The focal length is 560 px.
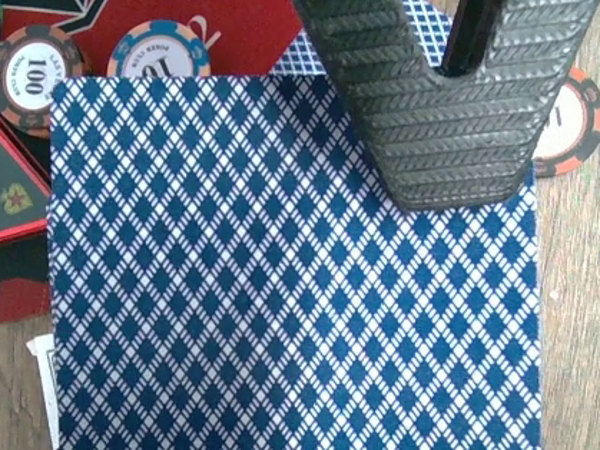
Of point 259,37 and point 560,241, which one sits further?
point 259,37

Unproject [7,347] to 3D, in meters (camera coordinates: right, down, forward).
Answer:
(-0.122, 0.051, 0.226)

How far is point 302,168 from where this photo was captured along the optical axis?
0.073 meters

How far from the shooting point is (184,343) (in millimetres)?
72

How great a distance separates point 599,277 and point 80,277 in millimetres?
177

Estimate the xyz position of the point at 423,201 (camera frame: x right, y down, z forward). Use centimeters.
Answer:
(1.5, -0.3, 6.8)

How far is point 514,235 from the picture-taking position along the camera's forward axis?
0.070 metres

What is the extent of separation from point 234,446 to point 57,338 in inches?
1.08

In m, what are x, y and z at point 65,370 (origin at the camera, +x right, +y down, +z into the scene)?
(-0.031, 0.019, 0.072)

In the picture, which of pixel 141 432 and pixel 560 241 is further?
pixel 560 241

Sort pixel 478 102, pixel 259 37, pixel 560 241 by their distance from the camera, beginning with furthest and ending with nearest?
1. pixel 259 37
2. pixel 560 241
3. pixel 478 102

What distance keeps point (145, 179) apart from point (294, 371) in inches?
1.23

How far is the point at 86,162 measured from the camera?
7.3 centimetres

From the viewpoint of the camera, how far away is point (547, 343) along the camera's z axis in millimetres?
193

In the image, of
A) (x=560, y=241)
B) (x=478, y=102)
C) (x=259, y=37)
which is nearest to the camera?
(x=478, y=102)

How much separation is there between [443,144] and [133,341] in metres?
0.046

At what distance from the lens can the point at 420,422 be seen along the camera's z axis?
0.226ft

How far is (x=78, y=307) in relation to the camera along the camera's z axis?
0.238ft

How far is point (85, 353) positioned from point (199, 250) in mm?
21

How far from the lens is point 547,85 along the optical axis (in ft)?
0.203

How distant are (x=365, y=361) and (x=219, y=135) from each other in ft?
0.112

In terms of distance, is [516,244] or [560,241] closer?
[516,244]

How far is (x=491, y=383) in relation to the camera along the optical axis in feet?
0.226
